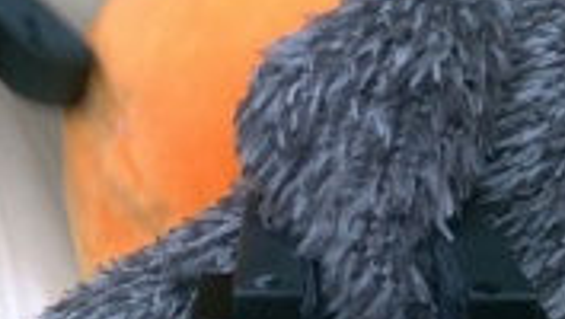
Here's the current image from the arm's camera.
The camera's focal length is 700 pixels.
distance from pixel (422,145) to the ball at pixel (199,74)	4.4 centimetres.
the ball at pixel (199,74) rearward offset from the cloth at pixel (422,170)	3.0 centimetres.
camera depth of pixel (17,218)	23.5 centimetres.
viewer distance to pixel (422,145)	8.5 centimetres.
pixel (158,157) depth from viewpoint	11.2 centimetres.
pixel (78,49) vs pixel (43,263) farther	Pixel (43,263).
